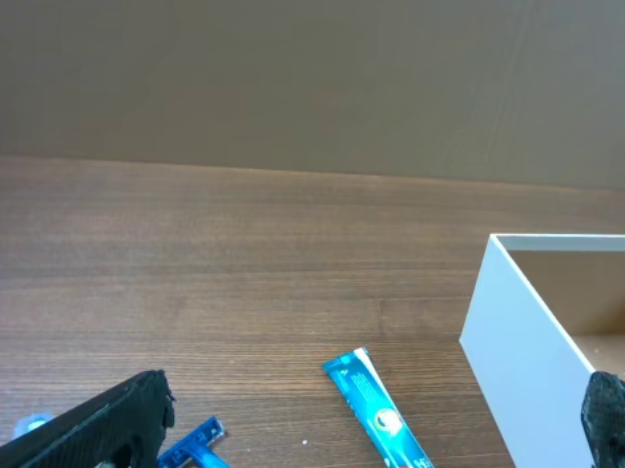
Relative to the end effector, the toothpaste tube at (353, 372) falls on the left.
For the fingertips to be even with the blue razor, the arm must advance 9.1 centimetres.
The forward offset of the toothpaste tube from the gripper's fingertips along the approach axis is 15.7 centimetres.
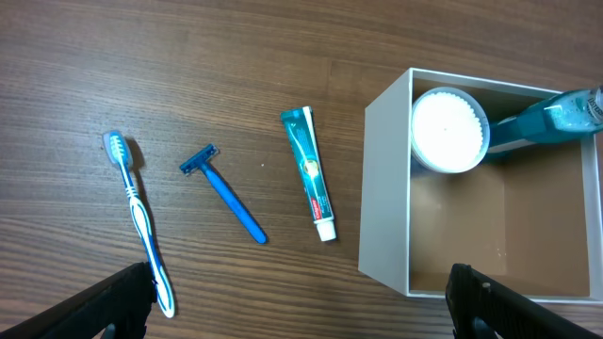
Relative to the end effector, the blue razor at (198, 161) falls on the left.
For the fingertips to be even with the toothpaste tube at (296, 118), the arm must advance 25.2 centimetres.
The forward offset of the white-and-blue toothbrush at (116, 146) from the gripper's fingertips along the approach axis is 19.4 centimetres.
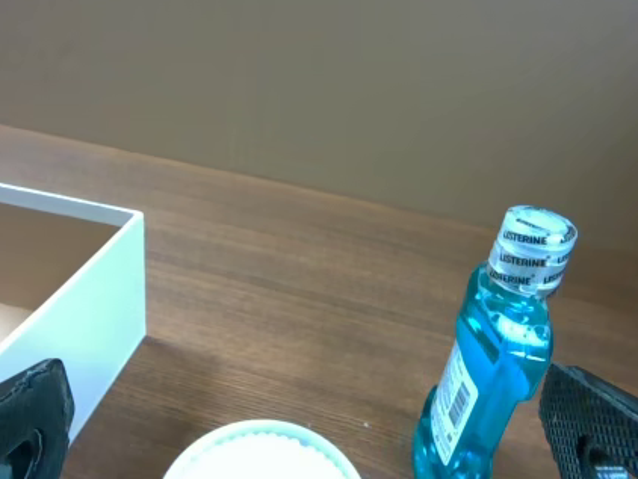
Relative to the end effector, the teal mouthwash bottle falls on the right.
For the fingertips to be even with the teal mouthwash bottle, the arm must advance 9.8 centimetres.
